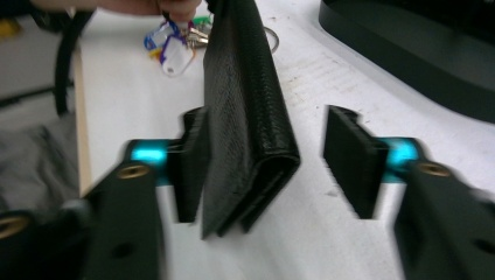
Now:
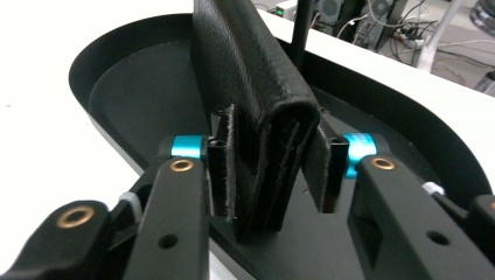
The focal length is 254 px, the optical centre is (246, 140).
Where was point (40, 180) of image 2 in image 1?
[306, 48]
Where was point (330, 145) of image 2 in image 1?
on the gripper
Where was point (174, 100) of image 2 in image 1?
[373, 27]
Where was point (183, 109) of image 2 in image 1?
[380, 31]
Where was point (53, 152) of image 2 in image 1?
[307, 39]
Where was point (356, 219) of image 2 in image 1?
on the gripper
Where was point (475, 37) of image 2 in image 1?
out of view
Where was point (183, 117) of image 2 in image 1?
[381, 35]
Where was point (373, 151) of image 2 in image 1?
on the gripper
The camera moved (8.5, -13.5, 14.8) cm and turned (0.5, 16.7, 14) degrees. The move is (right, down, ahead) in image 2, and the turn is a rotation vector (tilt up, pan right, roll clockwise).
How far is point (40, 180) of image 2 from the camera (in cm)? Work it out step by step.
Same point in image 1: (306, 48)
Lens distortion: small
With the camera's turn undone = (306, 48) rotated by (-0.5, -16.7, -14) degrees = (208, 49)
Parallax in x = 208 − 40 = 168 px
Pixels from centre = 208 − 246 = -38 px
Depth = (focal length × move right − pixels from centre × move ahead) / parallax = (254 × 8.5 − (-38) × 14.8) / 168 = (2159 − (-562.4)) / 168 = 2721.4 / 168 = 16.2 cm
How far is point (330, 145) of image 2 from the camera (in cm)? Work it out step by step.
Same point in image 1: it moves with the camera, so can't triangulate
Estimated depth ≈ 8.1 cm
